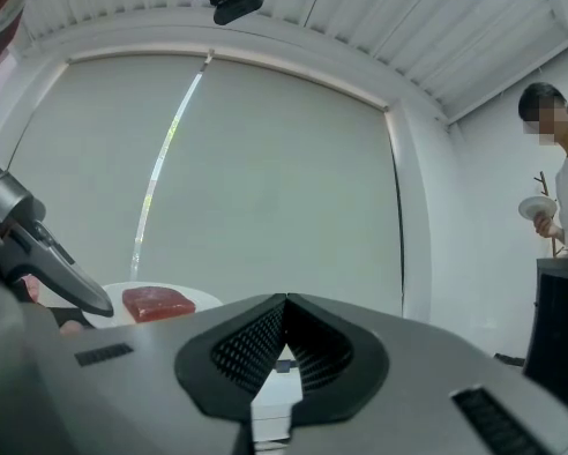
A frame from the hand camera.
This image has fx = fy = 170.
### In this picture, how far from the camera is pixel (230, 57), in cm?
103.8 centimeters.

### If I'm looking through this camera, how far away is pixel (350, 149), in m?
1.226 meters.

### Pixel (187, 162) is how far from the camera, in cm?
90.5 centimeters.

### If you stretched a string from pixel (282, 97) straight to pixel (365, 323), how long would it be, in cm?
149.2 centimeters.

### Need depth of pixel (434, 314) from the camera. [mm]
920 millimeters.

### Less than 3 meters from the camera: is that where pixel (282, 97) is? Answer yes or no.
Yes.

